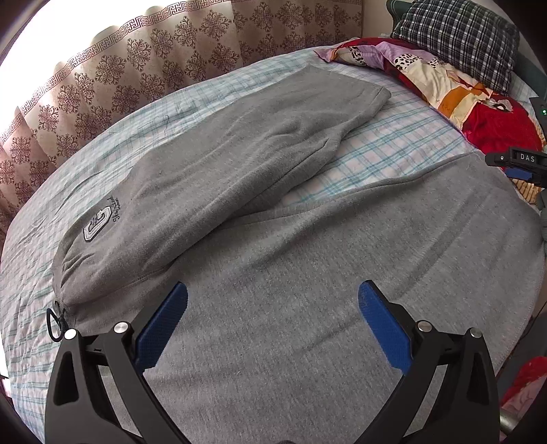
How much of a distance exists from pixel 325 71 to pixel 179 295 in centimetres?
51.7

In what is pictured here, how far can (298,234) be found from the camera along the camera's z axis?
0.608 feet

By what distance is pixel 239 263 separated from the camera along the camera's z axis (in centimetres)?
18.2

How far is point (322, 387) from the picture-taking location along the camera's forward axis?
11.1 cm

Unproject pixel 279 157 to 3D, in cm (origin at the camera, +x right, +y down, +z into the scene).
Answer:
(1.0, -7.4, 22.4)

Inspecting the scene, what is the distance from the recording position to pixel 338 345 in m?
0.128

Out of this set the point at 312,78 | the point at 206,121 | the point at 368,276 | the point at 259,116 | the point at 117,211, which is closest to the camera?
the point at 368,276

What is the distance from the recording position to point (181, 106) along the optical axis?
39.1 centimetres

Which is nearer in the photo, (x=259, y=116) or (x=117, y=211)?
(x=117, y=211)

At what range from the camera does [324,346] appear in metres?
0.130

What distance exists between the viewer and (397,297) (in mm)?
141

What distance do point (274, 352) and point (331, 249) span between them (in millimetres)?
97

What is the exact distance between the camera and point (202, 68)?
61.8 cm

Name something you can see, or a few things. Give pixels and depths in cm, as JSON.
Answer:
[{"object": "grey knit pants", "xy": [218, 170], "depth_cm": 24.8}, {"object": "checked bed sheet", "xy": [386, 150], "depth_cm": 25.0}]

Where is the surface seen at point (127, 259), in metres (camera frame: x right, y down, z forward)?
(-0.143, 0.035, 0.172)

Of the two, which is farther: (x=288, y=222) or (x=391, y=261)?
(x=288, y=222)

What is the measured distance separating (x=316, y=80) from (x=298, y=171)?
312mm

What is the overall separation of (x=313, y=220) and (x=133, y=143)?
41.3 centimetres
